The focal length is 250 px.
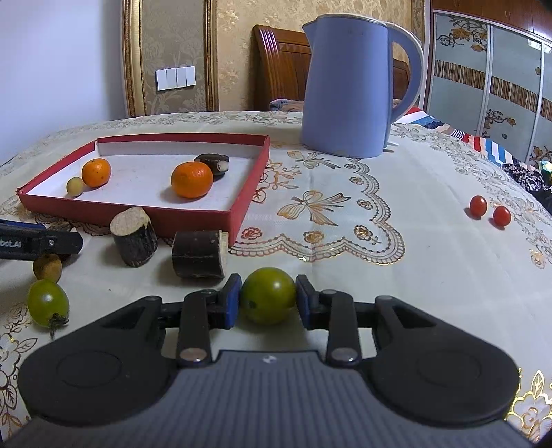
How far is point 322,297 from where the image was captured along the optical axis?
101 mm

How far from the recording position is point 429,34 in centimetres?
219.1

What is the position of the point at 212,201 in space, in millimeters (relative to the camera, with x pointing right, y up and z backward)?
(-56, 17, -256)

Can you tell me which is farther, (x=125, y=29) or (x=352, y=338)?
(x=125, y=29)

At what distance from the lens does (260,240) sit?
21.0 centimetres

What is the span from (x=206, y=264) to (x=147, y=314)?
8.3 centimetres

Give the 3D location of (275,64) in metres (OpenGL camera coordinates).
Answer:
(0.034, 0.749, -1.093)

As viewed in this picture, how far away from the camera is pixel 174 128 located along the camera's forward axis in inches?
19.89

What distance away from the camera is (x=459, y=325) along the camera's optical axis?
130 millimetres

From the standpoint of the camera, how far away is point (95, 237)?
0.21 m

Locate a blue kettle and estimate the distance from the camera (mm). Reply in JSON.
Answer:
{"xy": [348, 86], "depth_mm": 330}

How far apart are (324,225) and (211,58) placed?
1.05 metres

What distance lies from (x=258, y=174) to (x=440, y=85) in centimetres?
360.1

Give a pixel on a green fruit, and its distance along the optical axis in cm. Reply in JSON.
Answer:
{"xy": [267, 300], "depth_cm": 12.0}

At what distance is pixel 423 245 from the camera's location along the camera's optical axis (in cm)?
20.4

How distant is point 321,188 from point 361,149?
0.14 m

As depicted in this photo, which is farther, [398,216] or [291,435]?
[398,216]

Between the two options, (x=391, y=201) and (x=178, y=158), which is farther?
(x=178, y=158)

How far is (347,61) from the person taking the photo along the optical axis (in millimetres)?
313
